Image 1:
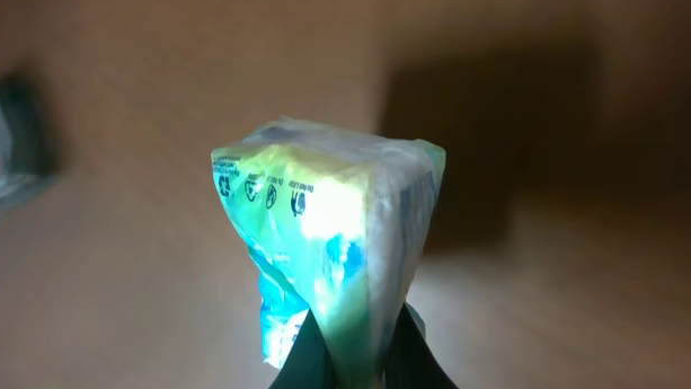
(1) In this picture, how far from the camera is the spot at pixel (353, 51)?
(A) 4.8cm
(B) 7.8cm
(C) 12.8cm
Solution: C
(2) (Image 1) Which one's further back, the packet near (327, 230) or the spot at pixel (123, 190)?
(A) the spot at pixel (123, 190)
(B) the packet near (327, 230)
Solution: A
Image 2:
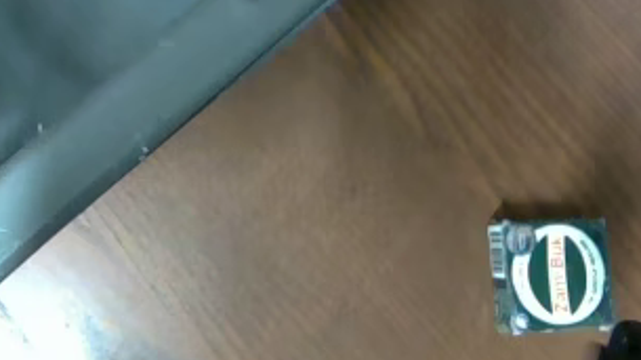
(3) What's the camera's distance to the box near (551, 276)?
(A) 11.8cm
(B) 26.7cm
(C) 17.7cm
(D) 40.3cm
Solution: D
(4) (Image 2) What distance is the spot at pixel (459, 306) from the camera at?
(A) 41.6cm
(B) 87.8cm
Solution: A
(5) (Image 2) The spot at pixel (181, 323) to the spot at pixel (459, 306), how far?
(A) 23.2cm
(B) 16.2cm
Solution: B
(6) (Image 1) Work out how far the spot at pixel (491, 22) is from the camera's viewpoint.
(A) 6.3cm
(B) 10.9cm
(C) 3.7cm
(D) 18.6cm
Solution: B
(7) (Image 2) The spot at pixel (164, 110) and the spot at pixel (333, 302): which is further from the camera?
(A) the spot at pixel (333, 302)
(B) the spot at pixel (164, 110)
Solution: A
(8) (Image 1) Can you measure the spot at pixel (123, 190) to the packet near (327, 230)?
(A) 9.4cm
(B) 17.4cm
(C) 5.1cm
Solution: B
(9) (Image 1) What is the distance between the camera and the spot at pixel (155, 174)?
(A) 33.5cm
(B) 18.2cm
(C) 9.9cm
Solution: B
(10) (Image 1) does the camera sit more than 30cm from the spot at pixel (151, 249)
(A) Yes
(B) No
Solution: B
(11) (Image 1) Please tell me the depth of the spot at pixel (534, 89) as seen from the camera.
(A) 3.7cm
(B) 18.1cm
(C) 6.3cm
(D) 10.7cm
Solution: D
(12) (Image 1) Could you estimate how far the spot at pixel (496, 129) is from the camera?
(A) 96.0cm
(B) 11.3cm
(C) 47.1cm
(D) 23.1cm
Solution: B
